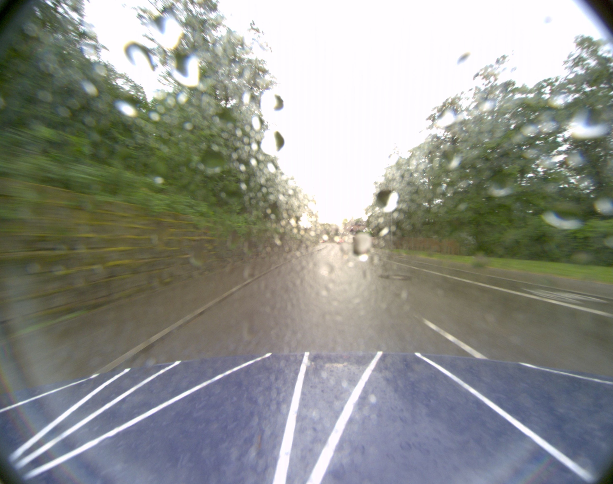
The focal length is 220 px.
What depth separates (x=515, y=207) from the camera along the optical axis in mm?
16639

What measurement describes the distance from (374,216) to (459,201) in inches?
815

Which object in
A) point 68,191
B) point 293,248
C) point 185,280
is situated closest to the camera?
point 68,191

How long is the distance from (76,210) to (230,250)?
7700 millimetres

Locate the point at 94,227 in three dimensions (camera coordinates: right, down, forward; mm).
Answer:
(-5416, -416, 5461)

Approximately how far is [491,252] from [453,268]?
6.84 m

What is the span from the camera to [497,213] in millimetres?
16303

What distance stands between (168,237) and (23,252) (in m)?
4.10

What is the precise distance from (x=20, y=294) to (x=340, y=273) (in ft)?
34.4

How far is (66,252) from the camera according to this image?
4555 millimetres

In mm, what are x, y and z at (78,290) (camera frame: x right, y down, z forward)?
(-4862, 966, 4557)

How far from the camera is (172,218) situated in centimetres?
862

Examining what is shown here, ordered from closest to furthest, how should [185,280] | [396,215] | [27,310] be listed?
1. [27,310]
2. [185,280]
3. [396,215]

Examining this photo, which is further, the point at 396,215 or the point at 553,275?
the point at 396,215

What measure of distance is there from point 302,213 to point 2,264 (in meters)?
57.8

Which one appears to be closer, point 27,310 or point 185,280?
point 27,310

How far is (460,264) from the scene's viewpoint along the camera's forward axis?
13608 millimetres

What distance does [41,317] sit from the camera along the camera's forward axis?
155 inches

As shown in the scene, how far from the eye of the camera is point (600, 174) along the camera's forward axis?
72.5 feet

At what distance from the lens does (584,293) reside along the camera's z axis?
6.35m

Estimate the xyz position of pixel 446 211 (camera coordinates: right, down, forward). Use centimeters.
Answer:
(1087, -257, 1684)

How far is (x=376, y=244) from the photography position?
40.8 m

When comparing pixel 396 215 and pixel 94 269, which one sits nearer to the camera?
pixel 94 269
